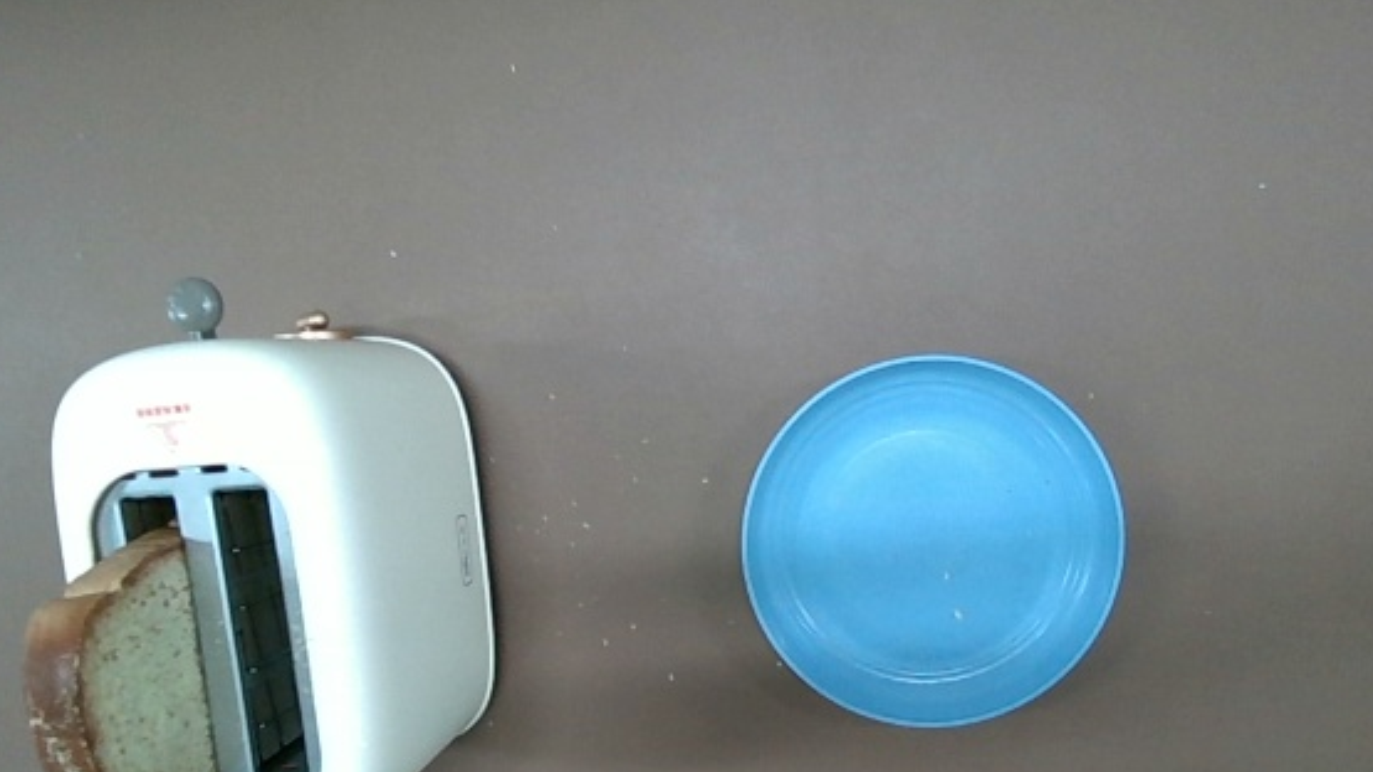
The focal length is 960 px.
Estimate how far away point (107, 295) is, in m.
0.552
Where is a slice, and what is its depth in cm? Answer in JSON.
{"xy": [115, 679], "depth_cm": 35.2}
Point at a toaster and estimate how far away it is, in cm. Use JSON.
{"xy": [307, 456], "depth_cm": 38.8}
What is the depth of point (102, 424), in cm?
38.9
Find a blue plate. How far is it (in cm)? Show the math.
Location: (933, 515)
Endpoints: (743, 541), (1121, 541)
Apparent size = 1121 - 743 = 378 px
Real size ≈ 19.7 cm
Depth = focal length × real size / apparent size = 960 × 19.7 / 378 = 50.0 cm
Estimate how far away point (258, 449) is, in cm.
38.7
